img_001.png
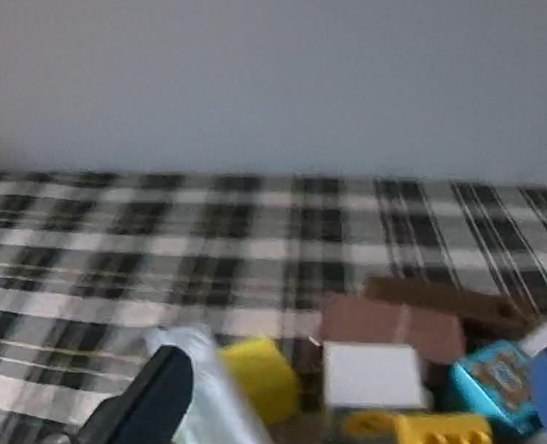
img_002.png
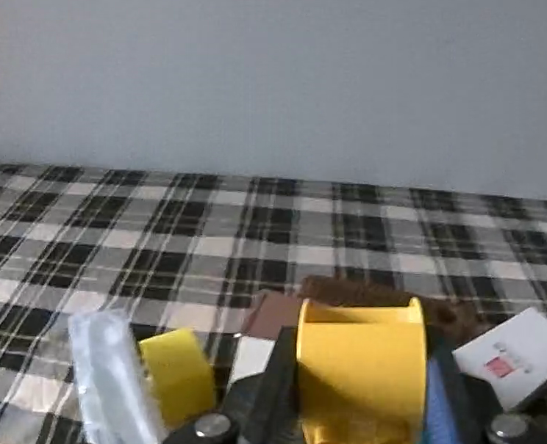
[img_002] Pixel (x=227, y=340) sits 23.3 centimetres from the camera.
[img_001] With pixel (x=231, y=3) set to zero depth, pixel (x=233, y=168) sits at 7.4 centimetres.
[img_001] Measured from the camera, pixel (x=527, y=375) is 16.6 centimetres away.
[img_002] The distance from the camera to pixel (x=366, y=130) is 37.9 centimetres.
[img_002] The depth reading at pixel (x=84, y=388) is 13.9 centimetres.
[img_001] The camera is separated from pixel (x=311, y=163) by 40.0 centimetres.
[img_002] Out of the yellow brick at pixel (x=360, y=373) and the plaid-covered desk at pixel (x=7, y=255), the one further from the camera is the plaid-covered desk.
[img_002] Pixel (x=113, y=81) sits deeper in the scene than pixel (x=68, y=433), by 19.9 centimetres.
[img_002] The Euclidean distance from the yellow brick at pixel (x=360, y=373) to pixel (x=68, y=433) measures 14.9 centimetres.
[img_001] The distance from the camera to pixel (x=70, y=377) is 21.3 centimetres.
